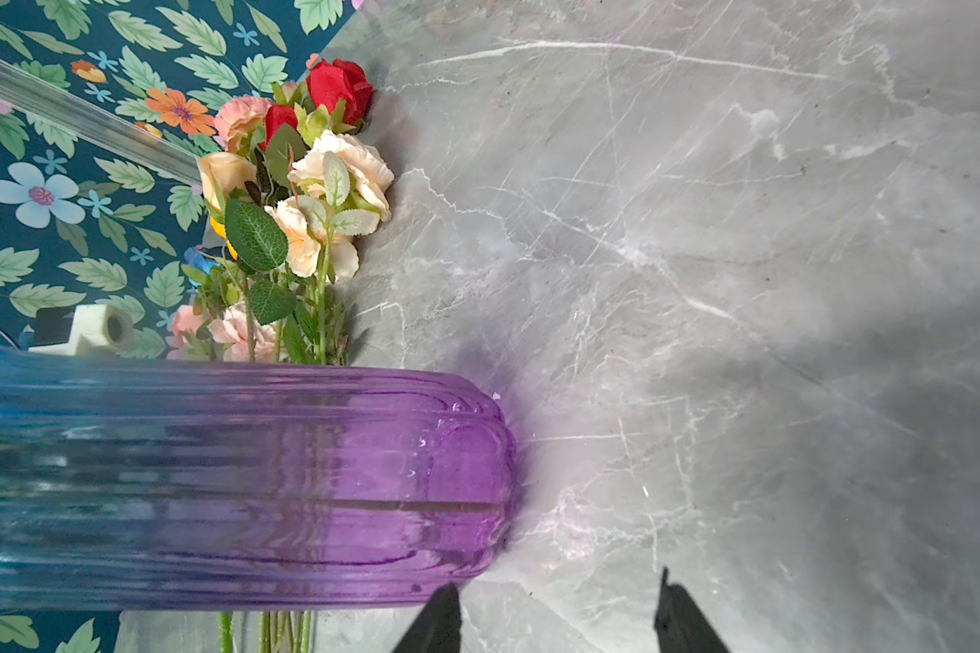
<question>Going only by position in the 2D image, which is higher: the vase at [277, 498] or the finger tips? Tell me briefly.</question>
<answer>In the 2D image, the vase at [277, 498] appears higher than the finger tips.</answer>
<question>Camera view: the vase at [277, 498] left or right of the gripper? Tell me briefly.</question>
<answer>Left, no doubt.</answer>
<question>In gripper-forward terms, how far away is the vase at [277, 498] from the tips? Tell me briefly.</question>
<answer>It's 6.9 cm.</answer>
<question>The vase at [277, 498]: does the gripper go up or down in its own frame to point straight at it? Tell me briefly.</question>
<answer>Shift down.</answer>
